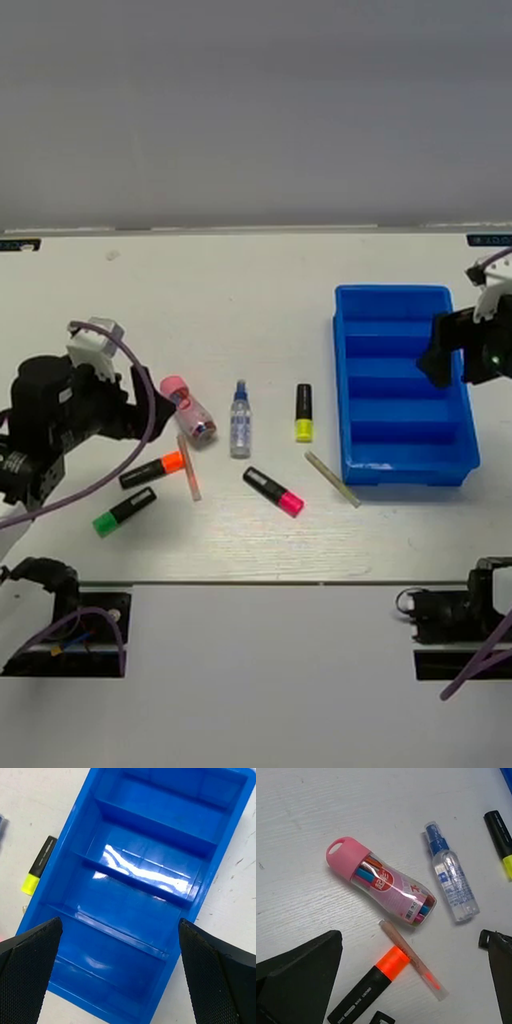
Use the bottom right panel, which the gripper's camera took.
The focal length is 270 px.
Tell me whether the orange highlighter located at (370,988) is left or right of the end effector. Reply in plain English.
It's left for the orange highlighter located at (370,988).
What's the distance from the claw tips to the stick located at (415,960)? No need to be exact. Reply in plain English.
17cm from the fingertips.
how far do the fingers have to go forward to get to the orange highlighter located at (370,988)
No need to be exact. Reply in plain English.
Looks like 3cm.
